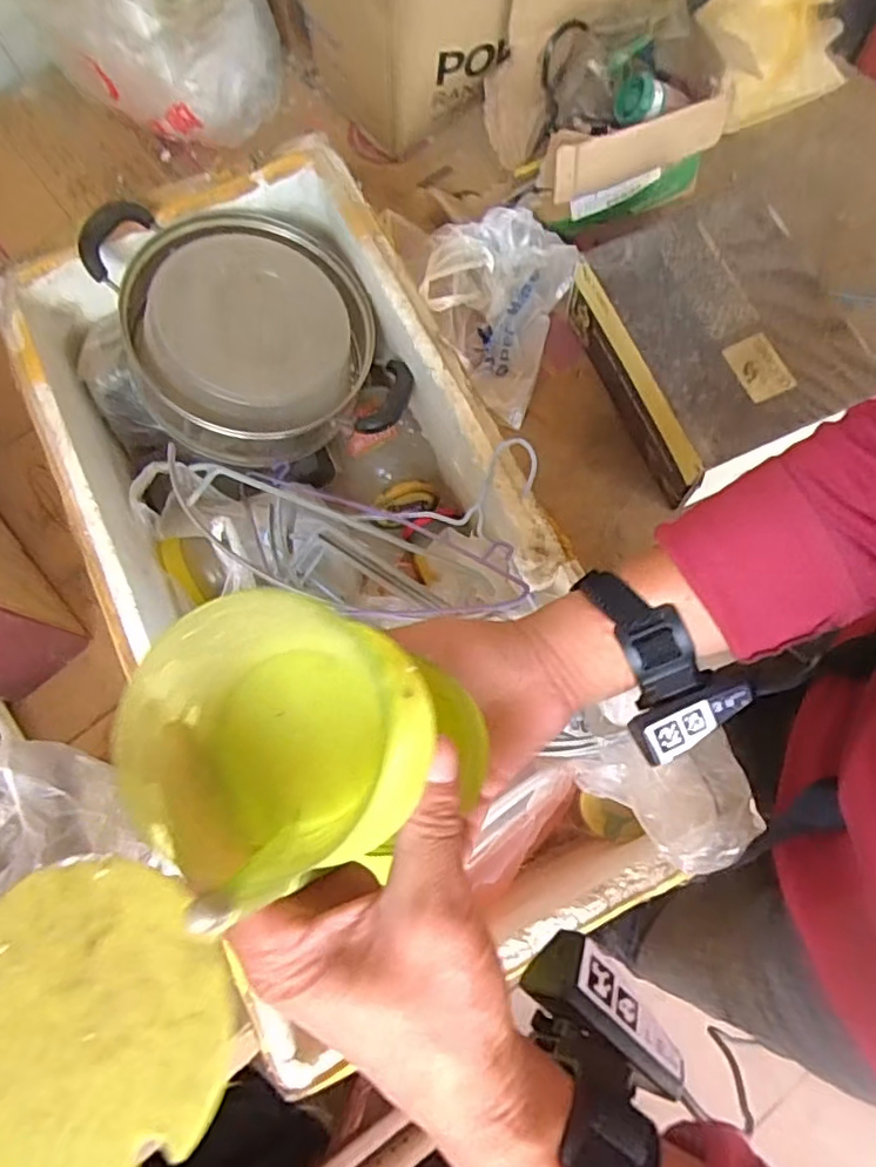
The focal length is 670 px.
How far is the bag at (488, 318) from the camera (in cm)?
85.9
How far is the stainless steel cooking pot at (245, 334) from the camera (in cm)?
69.3
